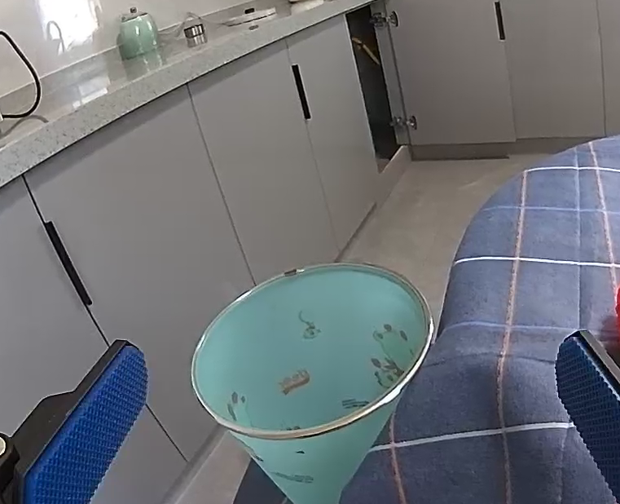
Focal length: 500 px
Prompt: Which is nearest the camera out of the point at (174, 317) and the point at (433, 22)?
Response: the point at (174, 317)

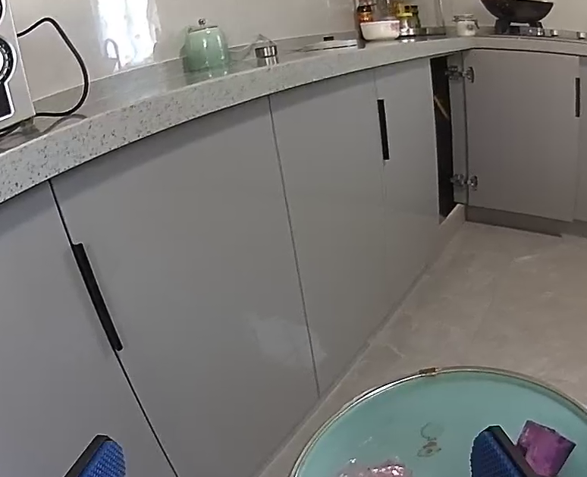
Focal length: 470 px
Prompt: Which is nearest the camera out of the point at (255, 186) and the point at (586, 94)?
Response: the point at (255, 186)

